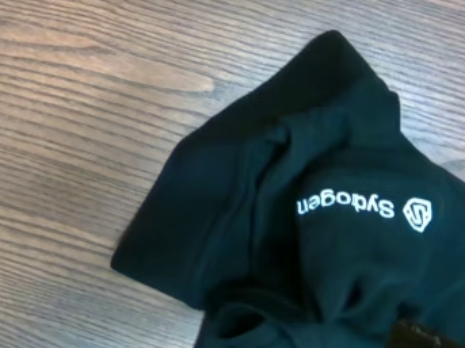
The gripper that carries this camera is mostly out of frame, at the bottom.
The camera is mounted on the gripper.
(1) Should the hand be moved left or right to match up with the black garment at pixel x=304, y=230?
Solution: right
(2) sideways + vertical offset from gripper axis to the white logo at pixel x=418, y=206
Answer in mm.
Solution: right 136 millimeters, down 51 millimeters
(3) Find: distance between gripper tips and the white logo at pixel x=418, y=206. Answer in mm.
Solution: 205 millimeters
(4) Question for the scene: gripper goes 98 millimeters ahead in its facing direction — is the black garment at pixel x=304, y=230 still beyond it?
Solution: yes
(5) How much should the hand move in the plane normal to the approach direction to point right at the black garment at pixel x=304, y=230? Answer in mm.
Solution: right 70 millimeters, down 61 millimeters
